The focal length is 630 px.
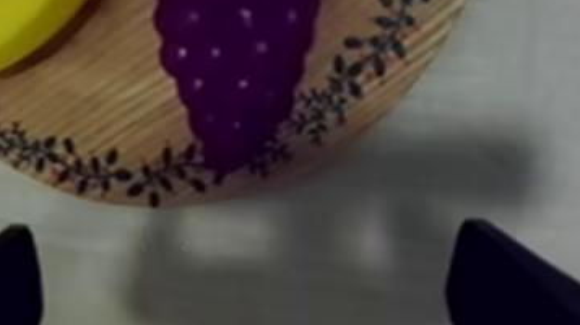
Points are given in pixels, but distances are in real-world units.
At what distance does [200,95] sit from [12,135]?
0.121m

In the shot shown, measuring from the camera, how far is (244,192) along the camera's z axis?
305 mm

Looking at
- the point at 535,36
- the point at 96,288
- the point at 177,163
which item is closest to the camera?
the point at 535,36

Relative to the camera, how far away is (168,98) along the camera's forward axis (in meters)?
0.293

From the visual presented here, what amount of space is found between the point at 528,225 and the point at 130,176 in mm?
195

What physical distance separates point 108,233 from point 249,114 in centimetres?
11.9

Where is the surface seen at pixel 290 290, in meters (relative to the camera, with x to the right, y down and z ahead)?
(0.000, 0.064, 0.313)

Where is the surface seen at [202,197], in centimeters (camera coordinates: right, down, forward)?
(-4.1, 1.7, 29.5)

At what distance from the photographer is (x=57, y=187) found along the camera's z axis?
30.4cm

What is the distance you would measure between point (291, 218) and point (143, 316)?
3.96 inches

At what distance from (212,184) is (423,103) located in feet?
0.344

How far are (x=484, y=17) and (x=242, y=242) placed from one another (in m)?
0.159

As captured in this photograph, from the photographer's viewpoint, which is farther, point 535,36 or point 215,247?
point 215,247

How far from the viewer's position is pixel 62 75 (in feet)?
0.981

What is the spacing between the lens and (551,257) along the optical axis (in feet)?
0.958

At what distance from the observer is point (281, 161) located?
285 mm

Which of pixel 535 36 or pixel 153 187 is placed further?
pixel 153 187

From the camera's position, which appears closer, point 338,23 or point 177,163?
point 338,23

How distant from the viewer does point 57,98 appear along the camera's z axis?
299mm

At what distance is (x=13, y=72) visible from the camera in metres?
0.297

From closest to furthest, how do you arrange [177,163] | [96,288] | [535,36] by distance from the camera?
[535,36]
[177,163]
[96,288]

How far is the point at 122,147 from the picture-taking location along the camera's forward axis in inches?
11.72

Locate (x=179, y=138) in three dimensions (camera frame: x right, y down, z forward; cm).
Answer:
(-5.2, -1.1, 29.3)
